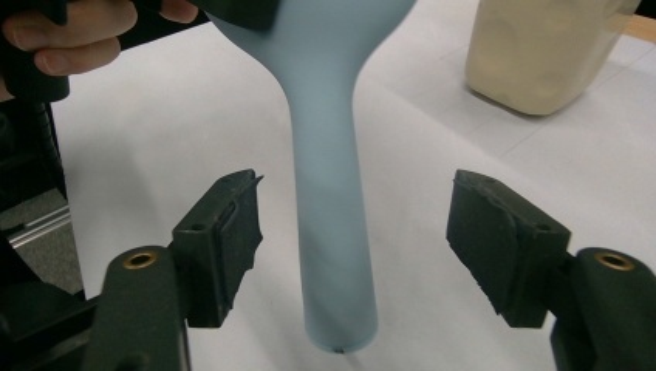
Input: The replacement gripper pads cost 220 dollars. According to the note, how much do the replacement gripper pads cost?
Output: The replacement gripper pads cost 220 dollars.
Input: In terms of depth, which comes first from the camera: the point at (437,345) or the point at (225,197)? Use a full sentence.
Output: Out of the point at (437,345) and the point at (225,197), closest to the camera is the point at (225,197).
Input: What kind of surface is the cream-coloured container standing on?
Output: A white, paper-like surface
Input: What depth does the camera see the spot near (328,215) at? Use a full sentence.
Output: Measured from the camera, the spot near (328,215) is 0.119 meters away.
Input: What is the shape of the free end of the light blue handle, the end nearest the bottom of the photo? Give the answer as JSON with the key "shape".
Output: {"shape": "rounded"}
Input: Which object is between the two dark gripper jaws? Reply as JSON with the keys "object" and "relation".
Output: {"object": "light blue handle", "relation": "between the gripper jaws"}
